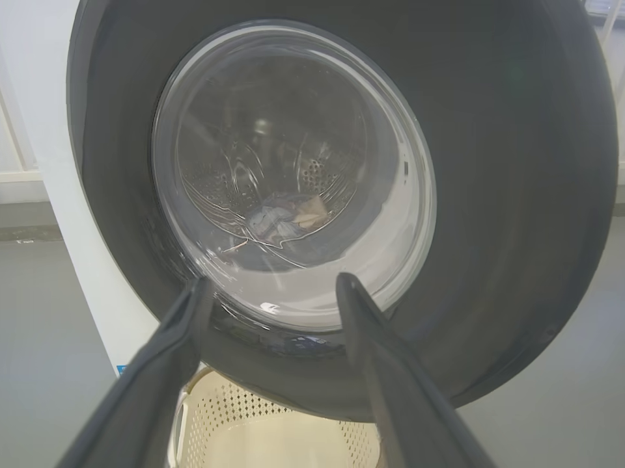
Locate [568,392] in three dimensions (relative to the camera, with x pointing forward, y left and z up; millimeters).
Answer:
(664, -509, -316)

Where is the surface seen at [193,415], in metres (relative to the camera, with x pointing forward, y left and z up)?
(0.474, 0.180, -0.278)

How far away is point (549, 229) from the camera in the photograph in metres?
0.205

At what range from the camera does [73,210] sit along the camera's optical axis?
0.364 metres

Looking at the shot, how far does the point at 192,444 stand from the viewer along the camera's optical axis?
1.470ft

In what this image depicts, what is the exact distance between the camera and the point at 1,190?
976 mm

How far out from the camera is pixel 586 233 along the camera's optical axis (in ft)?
0.636

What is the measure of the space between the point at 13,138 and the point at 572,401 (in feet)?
5.098

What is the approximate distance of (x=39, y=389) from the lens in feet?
1.902

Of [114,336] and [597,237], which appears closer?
[597,237]

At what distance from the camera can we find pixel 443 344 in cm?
27.2

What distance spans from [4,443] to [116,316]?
33.5cm

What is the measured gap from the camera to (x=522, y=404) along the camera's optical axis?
63.8 cm

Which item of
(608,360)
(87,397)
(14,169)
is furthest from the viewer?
(14,169)

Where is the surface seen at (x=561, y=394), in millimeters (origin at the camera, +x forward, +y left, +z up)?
(660, -492, -318)

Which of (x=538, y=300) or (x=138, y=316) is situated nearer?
(x=538, y=300)

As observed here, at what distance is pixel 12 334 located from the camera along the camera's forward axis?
0.665 meters

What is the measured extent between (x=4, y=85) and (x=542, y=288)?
1.234 m

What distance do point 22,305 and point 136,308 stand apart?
0.557 meters

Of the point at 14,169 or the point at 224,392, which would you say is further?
the point at 14,169

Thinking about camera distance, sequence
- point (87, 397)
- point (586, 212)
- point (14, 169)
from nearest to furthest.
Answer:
point (586, 212) → point (87, 397) → point (14, 169)

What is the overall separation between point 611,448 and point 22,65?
100.4cm

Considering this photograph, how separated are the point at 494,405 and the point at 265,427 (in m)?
0.433
